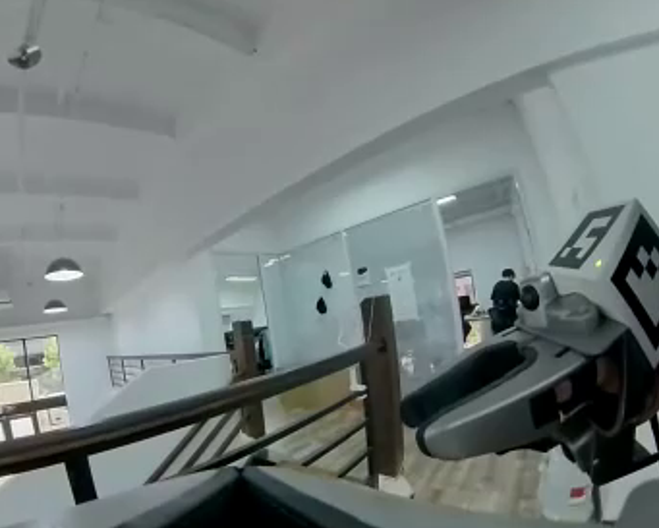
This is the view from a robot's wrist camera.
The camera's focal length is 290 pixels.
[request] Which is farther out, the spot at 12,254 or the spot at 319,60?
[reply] spot at 12,254
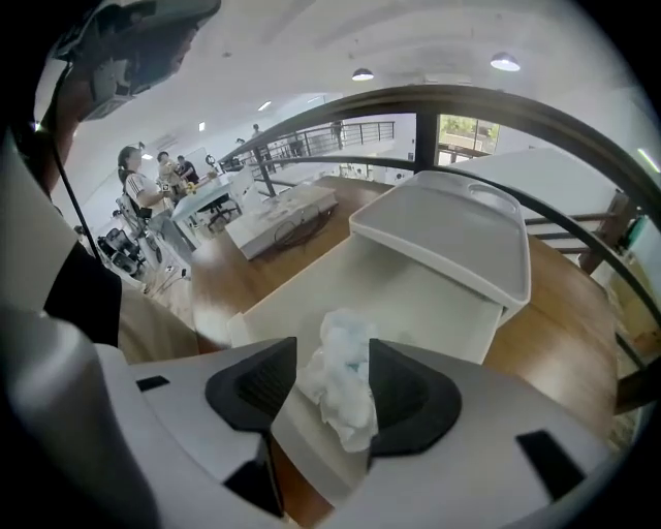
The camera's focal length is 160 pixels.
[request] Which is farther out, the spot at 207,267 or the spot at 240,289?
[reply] spot at 207,267
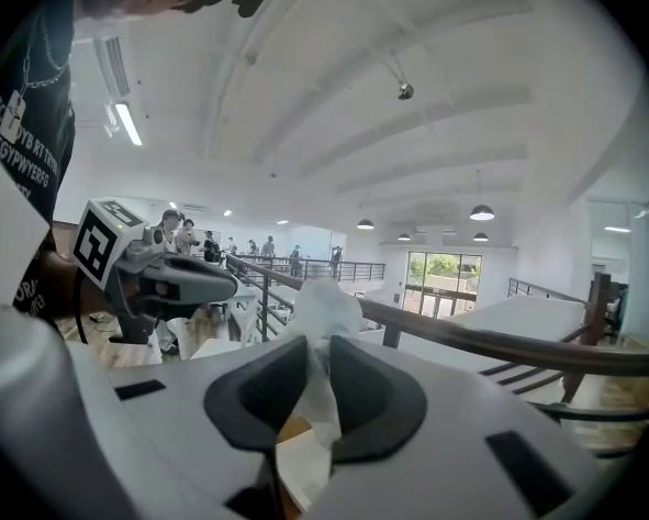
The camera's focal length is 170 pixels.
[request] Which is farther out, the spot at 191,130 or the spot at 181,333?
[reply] spot at 191,130
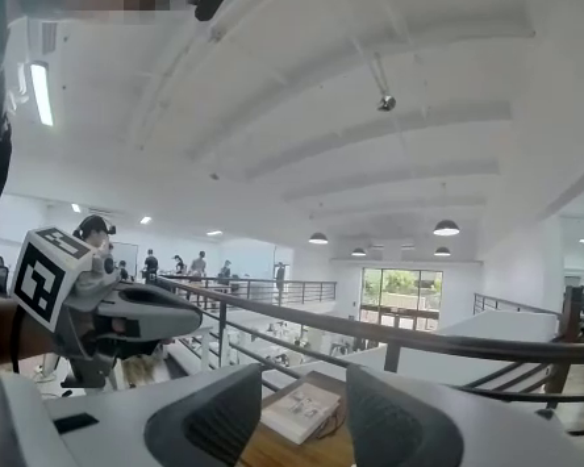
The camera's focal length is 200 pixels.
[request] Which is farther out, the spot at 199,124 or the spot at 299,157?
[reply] spot at 299,157
